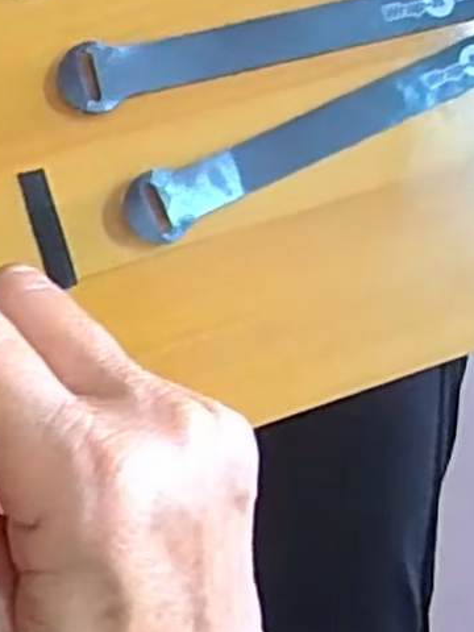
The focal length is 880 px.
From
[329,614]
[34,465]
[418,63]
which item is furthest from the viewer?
[329,614]

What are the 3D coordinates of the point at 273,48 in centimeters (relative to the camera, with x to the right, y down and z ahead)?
(1.5, -10.8, 34.9)

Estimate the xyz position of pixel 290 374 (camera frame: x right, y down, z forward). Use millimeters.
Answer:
(21, 23, 352)

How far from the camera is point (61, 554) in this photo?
0.526 ft

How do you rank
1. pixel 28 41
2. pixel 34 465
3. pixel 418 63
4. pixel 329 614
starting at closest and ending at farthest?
pixel 34 465, pixel 28 41, pixel 418 63, pixel 329 614

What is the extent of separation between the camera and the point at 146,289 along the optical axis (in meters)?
0.336

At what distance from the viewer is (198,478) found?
17.8 centimetres

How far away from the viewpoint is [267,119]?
13.66 inches

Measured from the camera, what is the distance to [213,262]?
34.1 centimetres

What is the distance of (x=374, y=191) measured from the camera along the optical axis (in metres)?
0.355

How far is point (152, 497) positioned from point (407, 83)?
0.242m

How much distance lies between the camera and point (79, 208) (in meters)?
0.331

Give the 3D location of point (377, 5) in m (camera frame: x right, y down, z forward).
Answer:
(0.057, -0.126, 0.354)

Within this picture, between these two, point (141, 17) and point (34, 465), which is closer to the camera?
point (34, 465)

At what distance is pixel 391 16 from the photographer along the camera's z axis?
13.87 inches

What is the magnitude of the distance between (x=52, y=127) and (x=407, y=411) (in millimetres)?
197

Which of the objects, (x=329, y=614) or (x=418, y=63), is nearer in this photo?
(x=418, y=63)

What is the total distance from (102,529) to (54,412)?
22 mm

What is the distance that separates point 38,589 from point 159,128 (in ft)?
0.699

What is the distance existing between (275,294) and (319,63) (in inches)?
3.76

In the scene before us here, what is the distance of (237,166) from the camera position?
0.341 meters

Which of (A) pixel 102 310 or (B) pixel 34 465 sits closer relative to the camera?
(B) pixel 34 465

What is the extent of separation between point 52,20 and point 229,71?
0.240 feet
